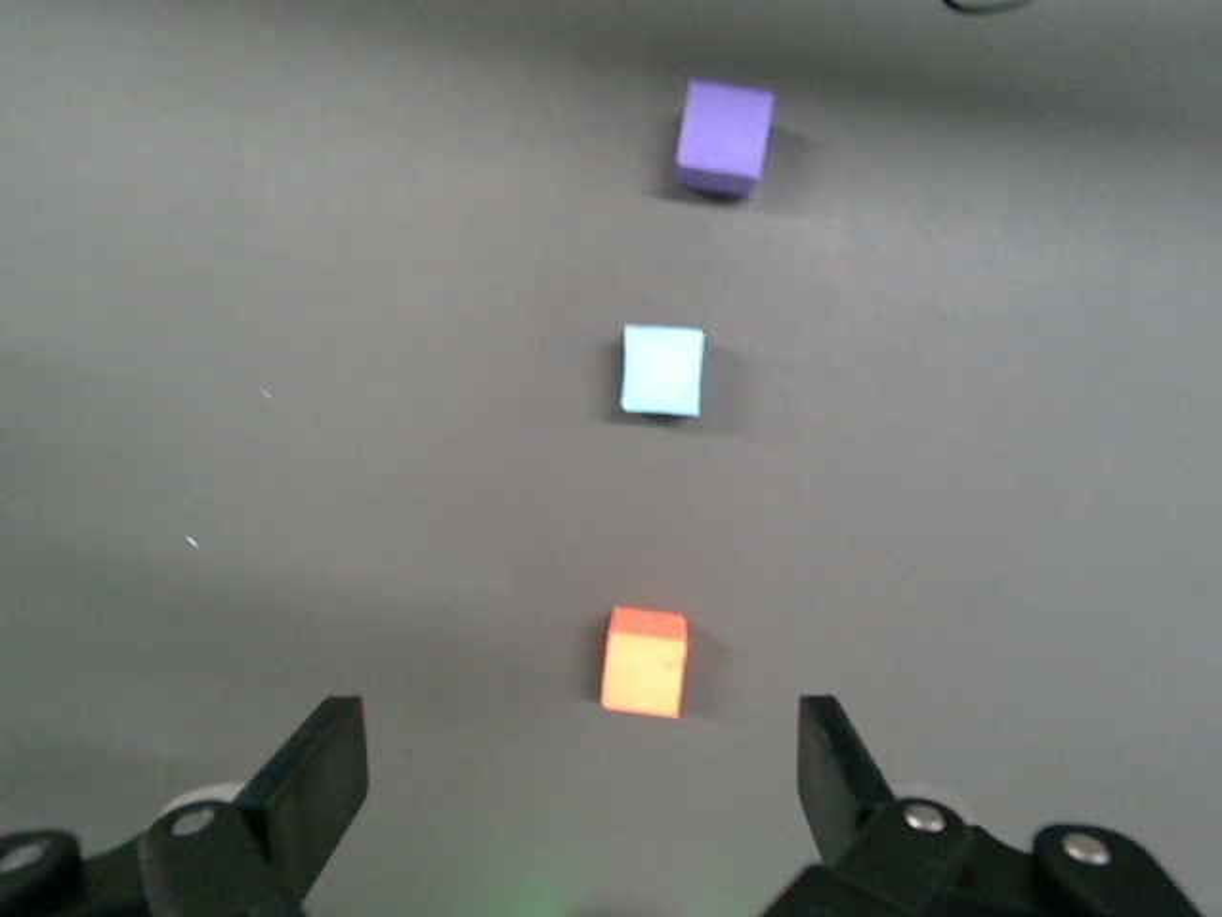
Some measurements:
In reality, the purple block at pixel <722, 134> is 6 centimeters wide.
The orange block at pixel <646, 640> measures 6 centimeters across.
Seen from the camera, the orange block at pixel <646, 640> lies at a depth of 58 centimeters.
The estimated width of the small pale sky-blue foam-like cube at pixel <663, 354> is 6 centimeters.
